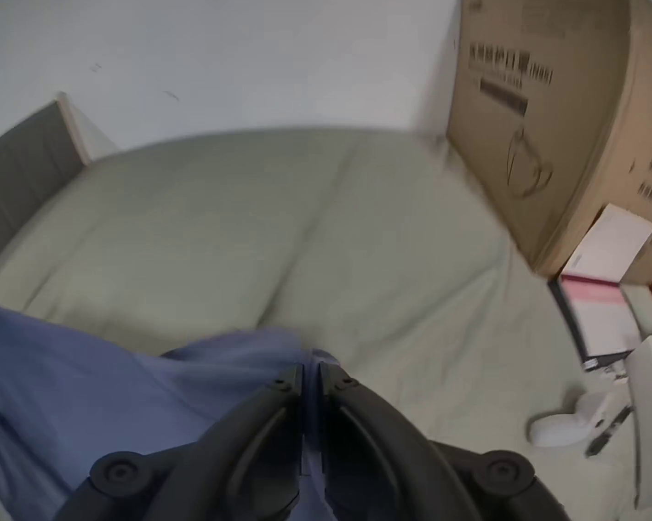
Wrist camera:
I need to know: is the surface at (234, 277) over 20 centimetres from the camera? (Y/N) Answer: Y
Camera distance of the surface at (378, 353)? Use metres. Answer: I'd say 0.279 metres.
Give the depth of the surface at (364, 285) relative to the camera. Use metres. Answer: About 0.340 metres.
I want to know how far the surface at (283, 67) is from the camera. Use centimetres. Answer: Its depth is about 65.3 centimetres.
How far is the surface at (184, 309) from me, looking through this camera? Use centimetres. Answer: The depth is 31.3 centimetres.
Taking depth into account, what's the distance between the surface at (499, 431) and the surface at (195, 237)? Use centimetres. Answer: Somewhere around 51.6 centimetres.
